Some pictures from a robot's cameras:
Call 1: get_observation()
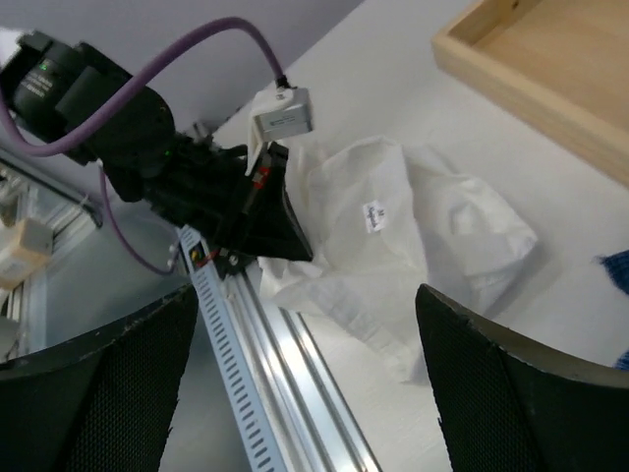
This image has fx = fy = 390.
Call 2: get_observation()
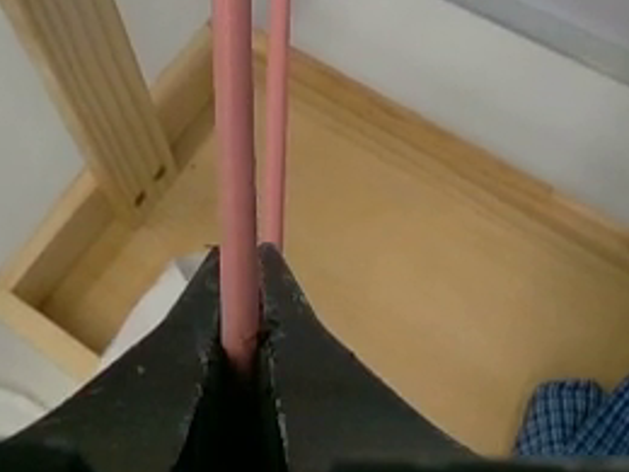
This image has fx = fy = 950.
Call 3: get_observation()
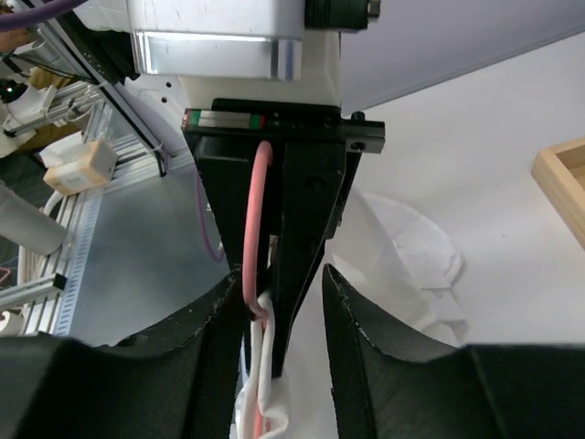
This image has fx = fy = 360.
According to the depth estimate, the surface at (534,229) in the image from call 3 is 48.9 cm from the camera.
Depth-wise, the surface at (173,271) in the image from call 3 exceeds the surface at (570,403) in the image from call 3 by 62.3 cm.
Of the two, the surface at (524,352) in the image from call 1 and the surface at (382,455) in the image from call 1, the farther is the surface at (382,455) in the image from call 1.
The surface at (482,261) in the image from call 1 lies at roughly 36.7 cm from the camera.
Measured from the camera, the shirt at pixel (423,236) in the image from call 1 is 36.0 cm away.
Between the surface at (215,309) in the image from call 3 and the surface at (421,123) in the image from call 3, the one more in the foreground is the surface at (215,309) in the image from call 3.
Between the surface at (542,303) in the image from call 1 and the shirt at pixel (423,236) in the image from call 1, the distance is 12.8 cm.
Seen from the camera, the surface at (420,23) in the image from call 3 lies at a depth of 67.7 cm.
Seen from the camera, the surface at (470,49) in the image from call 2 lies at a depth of 64.8 cm.
